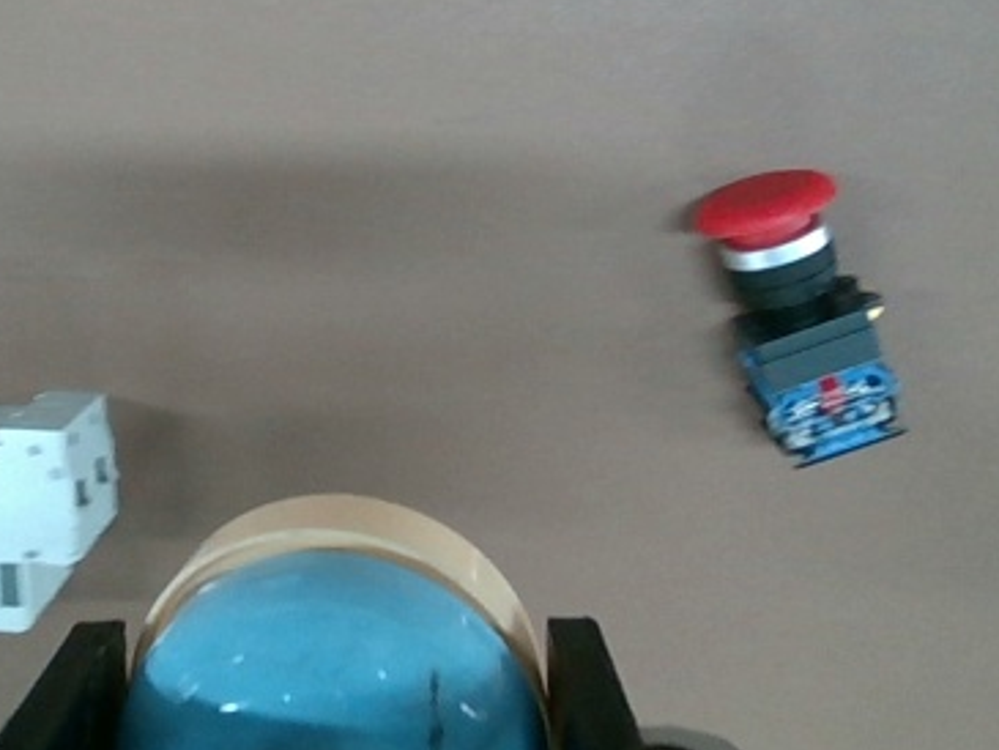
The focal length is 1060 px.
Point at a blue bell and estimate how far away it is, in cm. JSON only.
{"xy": [335, 723], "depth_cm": 12.7}
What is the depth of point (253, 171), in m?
0.320
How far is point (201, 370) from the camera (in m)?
0.335
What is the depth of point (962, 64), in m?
0.299
